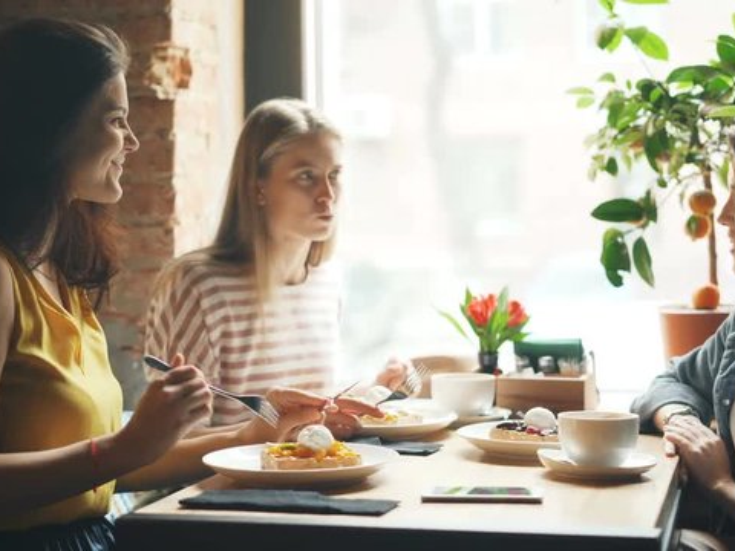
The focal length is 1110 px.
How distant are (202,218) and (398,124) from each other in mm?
589

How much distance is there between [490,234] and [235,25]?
34.5 inches

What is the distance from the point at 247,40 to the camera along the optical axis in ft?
9.80

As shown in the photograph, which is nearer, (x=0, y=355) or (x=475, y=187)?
(x=0, y=355)

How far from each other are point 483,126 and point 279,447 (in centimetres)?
156

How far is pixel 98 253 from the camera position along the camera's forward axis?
1.78 m

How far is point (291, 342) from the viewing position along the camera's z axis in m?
2.43

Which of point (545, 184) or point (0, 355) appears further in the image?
point (545, 184)

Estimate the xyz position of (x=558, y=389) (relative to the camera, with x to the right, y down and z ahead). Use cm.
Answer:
(35, 21, 201)

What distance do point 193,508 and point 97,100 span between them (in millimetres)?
596

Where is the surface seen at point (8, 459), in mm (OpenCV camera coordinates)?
(-442, 227, 1380)

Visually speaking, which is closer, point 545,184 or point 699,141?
point 699,141

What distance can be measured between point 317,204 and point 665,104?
2.52ft

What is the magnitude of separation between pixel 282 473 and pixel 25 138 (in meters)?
0.57

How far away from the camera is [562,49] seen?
2.85 meters

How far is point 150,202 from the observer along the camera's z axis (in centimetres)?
265

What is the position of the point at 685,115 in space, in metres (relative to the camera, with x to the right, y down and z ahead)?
(0.68, -0.34, 2.33)

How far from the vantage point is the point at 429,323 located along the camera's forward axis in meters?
2.98

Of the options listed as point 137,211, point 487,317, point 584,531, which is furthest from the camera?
point 137,211

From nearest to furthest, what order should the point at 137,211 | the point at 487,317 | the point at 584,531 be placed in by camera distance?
1. the point at 584,531
2. the point at 487,317
3. the point at 137,211

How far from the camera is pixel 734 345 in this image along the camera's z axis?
1.93 metres

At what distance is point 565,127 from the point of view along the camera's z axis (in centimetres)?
286

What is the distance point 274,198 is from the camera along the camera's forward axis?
7.73 ft
